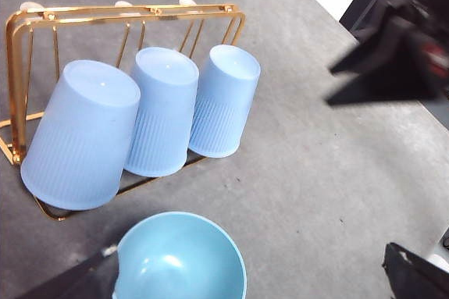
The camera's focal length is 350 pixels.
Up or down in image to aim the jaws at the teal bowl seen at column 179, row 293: down
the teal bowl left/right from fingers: left by 0.072 metres
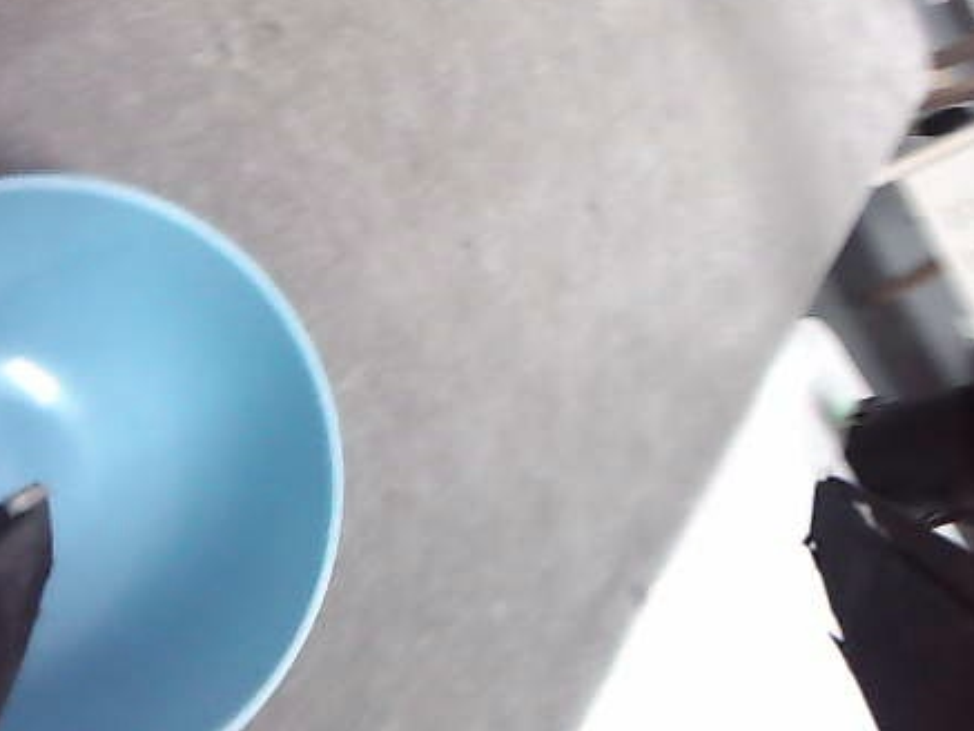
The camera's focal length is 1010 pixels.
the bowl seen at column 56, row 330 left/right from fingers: left by 0.092 metres
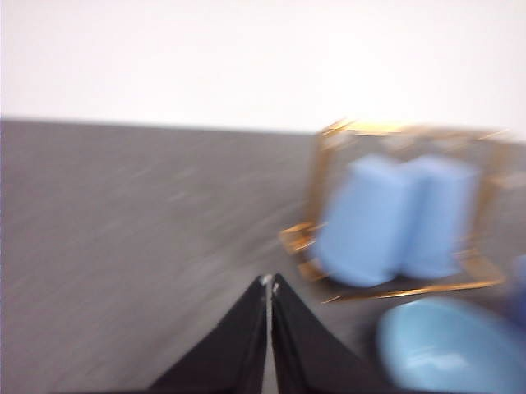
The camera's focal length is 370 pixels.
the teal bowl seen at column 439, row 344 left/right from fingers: right by 0.152 metres
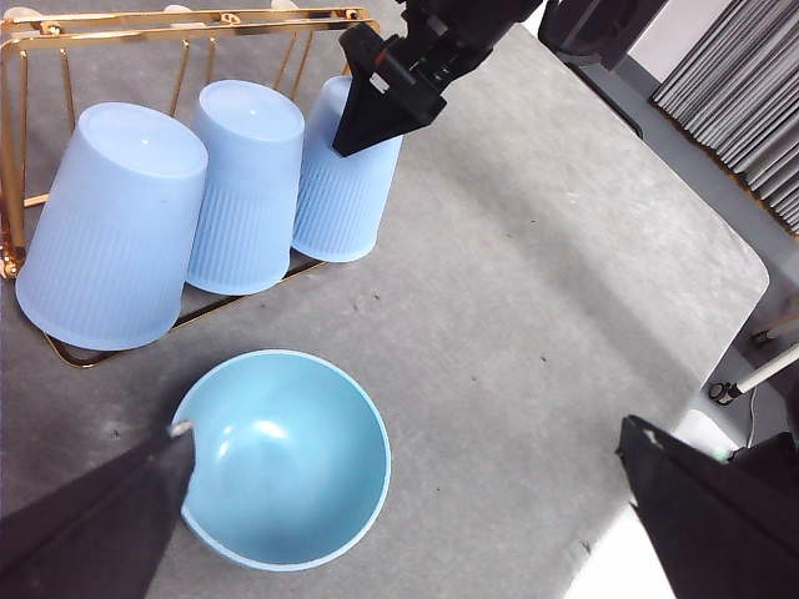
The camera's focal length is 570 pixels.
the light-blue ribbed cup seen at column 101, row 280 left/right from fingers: left by 0.151 metres
